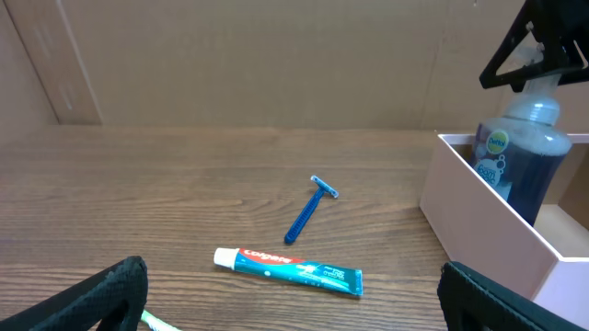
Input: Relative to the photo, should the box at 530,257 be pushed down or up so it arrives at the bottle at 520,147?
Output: up
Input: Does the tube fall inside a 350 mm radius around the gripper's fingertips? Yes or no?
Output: yes
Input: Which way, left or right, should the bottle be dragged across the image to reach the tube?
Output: left
